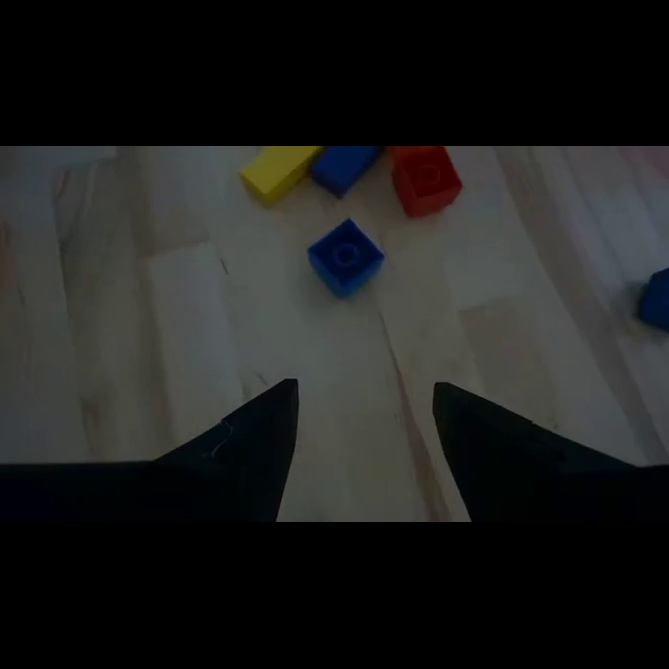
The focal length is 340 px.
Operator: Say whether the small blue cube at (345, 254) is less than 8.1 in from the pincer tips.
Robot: yes
